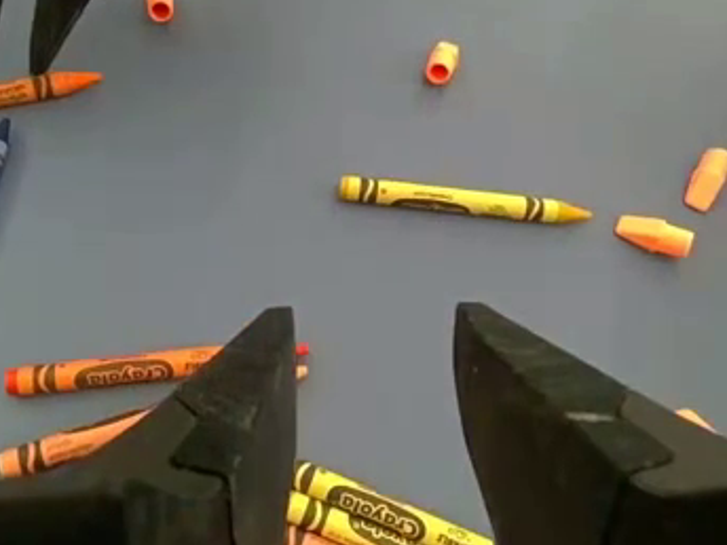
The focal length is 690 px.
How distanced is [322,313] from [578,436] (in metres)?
0.164

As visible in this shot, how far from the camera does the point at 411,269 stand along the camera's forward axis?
0.789 feet

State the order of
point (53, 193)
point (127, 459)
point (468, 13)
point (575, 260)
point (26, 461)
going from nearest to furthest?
point (127, 459) → point (26, 461) → point (53, 193) → point (575, 260) → point (468, 13)

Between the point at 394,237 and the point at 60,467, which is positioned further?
the point at 394,237

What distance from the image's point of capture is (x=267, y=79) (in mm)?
267

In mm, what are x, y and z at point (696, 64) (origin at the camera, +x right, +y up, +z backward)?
(144, 91, -306)

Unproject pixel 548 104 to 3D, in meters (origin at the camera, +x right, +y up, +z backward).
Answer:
(0.074, 0.068, -0.283)

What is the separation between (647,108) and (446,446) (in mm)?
169

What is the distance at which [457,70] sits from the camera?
0.931 feet

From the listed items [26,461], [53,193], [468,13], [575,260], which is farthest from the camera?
[468,13]

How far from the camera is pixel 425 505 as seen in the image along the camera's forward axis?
0.208 metres

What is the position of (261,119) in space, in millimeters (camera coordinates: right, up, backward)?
(-39, 59, -259)

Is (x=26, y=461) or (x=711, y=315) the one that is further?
(x=711, y=315)

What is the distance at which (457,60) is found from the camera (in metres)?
0.280

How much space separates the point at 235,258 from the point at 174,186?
3.6cm

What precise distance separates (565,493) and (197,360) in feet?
0.511

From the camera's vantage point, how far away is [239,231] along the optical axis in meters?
0.236

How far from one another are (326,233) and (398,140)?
5.0cm

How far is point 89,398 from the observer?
204 millimetres

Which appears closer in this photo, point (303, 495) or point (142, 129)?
point (303, 495)

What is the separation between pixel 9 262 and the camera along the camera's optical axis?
218 mm

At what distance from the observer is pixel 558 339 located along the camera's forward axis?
0.781 feet

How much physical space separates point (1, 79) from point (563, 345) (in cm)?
22.7
